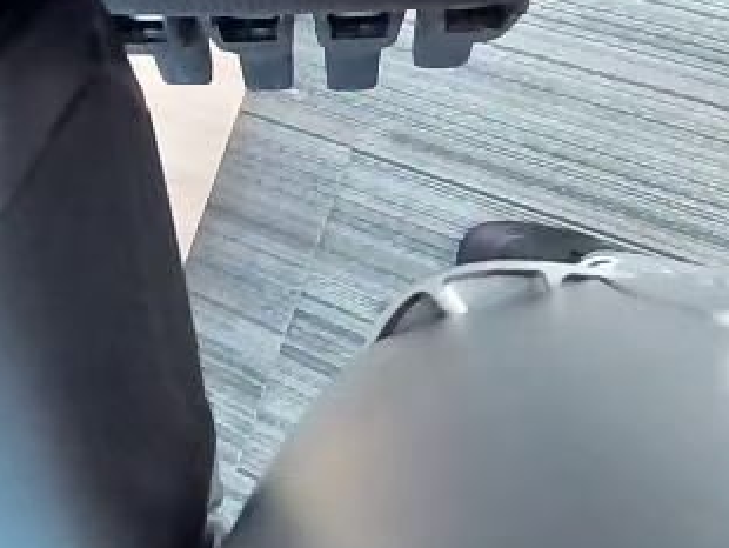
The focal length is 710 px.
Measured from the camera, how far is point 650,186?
1.797ft

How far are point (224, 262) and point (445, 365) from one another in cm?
55.4

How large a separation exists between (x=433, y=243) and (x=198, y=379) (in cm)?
52.3

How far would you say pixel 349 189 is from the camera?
1.971 feet

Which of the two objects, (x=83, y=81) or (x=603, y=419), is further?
(x=603, y=419)

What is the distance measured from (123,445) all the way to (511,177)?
536 millimetres

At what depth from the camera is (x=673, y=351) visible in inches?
3.97

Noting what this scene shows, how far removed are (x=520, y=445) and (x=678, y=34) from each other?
1.729ft

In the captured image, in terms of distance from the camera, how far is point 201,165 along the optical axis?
612 millimetres

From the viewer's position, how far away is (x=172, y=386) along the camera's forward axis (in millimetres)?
68

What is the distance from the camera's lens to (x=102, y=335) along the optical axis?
5.7 centimetres

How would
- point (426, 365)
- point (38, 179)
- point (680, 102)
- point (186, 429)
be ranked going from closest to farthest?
1. point (38, 179)
2. point (186, 429)
3. point (426, 365)
4. point (680, 102)

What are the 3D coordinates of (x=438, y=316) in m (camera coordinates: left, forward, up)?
(-0.012, 0.124, -0.007)

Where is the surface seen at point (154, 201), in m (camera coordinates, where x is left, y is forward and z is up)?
(0.020, 0.065, 0.007)

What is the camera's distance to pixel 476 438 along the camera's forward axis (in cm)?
8.1

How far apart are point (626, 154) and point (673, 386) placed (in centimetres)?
49.7

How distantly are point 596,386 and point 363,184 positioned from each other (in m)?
0.516

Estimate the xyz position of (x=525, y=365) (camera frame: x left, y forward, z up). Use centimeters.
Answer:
(-2.0, 9.6, -1.2)

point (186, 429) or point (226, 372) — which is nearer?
point (186, 429)

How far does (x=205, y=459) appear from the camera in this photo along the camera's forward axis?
0.076 metres

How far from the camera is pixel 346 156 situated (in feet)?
1.963

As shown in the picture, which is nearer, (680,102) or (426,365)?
(426,365)

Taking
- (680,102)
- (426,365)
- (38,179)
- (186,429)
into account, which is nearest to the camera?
(38,179)
